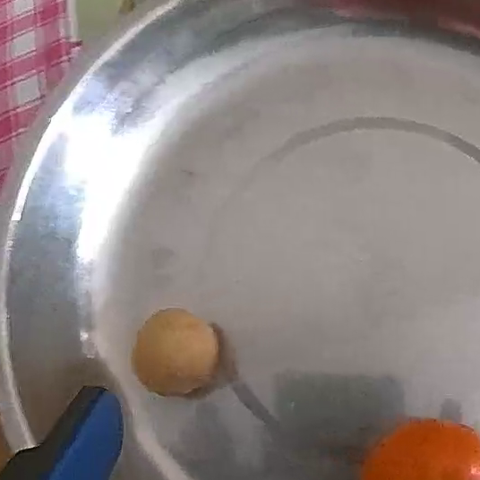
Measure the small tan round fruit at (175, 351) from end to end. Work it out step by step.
Physical size ~ 2.4 cm
Endpoints: (173, 395), (178, 308)
Apparent size = sqrt((178 - 173)**2 + (395 - 308)**2) = 87 px
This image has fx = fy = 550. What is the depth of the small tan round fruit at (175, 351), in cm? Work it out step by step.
Distance = focal length * physical size / apparent size = 550 * 2.4 / 87 = 15.2 cm
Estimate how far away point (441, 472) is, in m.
0.125
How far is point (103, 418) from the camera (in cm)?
10.0
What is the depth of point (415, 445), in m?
0.131
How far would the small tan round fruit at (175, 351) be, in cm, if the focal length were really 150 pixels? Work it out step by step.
Distance = focal length * physical size / apparent size = 150 * 2.4 / 87 = 4.1 cm
